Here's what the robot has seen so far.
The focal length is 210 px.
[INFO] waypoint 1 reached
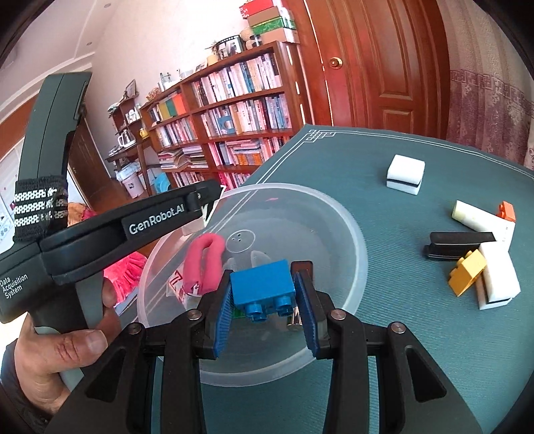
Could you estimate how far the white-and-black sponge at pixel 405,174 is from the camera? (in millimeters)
212 millimeters
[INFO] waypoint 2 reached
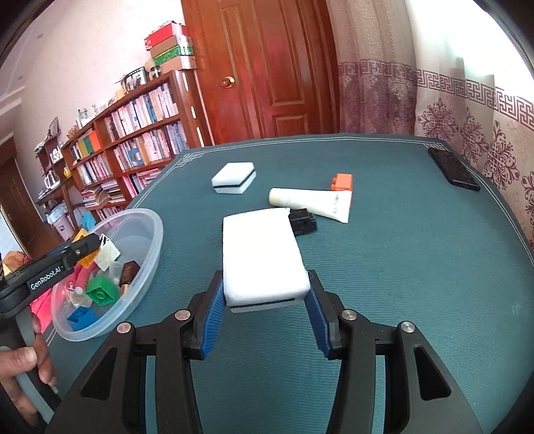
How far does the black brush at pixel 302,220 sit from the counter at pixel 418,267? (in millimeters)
132 millimeters
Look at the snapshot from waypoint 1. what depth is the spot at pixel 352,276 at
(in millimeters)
136 millimeters
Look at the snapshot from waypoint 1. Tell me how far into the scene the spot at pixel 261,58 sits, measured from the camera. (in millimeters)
852 millimeters
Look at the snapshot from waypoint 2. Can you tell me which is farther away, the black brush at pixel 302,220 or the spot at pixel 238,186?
the spot at pixel 238,186
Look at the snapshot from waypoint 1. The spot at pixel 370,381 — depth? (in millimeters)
98 millimeters
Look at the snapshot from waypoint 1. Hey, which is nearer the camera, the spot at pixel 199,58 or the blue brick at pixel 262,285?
the blue brick at pixel 262,285
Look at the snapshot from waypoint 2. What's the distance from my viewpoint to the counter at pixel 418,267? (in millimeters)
156 millimeters
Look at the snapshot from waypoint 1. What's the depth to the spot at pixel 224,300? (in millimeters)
89 millimeters
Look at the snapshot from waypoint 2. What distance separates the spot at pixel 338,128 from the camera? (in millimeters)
1014 millimeters
